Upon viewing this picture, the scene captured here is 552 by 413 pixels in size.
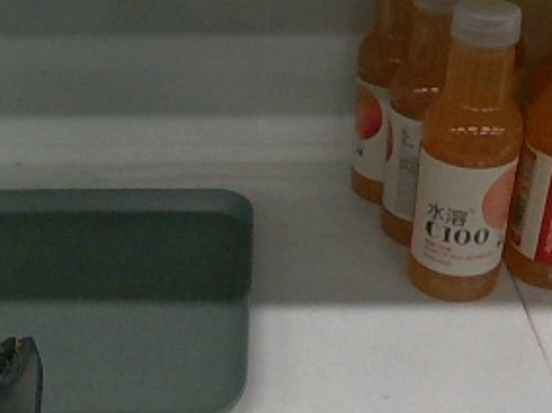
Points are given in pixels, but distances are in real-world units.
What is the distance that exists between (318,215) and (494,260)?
0.150 meters

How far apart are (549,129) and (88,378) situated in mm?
321

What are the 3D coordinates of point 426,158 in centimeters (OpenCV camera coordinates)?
(9.7, -3.1, 50.4)

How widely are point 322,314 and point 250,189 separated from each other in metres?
0.166

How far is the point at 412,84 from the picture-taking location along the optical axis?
54.4 cm

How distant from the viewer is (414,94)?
0.541 m

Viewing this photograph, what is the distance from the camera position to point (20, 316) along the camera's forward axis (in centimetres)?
51.2

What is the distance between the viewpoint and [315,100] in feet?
2.153

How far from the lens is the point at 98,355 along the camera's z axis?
1.567 ft

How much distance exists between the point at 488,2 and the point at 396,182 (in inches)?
6.05

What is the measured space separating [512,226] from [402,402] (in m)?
0.160

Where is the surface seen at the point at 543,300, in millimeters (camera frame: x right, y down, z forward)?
(181, 64, 530)

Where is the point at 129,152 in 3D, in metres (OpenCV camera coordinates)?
(-0.128, -0.047, 0.681)

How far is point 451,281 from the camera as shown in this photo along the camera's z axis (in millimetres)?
526

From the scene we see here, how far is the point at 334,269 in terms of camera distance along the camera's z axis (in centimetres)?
56.1

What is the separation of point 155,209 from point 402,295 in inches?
8.32

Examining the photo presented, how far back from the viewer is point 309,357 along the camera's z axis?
481 millimetres

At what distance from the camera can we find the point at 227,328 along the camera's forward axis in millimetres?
499
